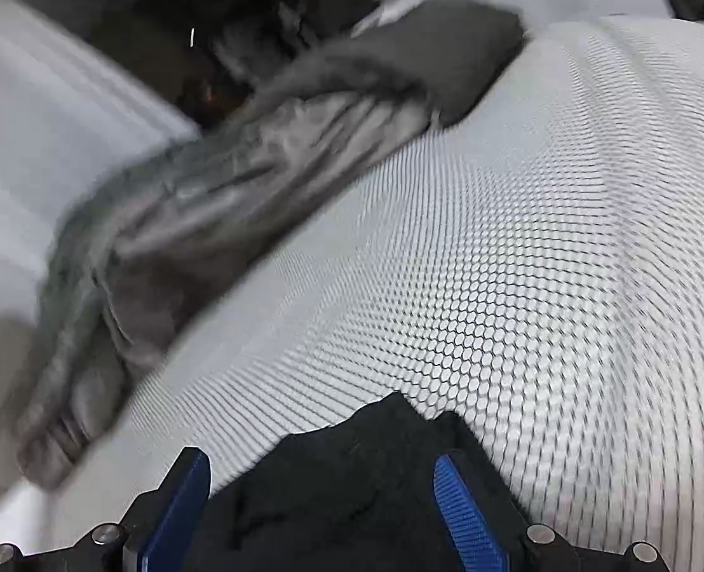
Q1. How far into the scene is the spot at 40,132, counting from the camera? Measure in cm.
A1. 130 centimetres

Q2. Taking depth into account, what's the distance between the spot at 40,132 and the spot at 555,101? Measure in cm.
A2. 197 centimetres

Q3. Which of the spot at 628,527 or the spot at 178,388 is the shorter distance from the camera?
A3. the spot at 628,527

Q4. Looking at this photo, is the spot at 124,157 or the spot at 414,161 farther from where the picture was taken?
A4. the spot at 124,157

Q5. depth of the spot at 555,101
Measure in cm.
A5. 39 centimetres

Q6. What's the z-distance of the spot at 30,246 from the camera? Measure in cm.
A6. 159 centimetres

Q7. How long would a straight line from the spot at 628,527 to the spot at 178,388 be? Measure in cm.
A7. 67 centimetres

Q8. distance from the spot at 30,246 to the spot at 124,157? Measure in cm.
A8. 78 centimetres

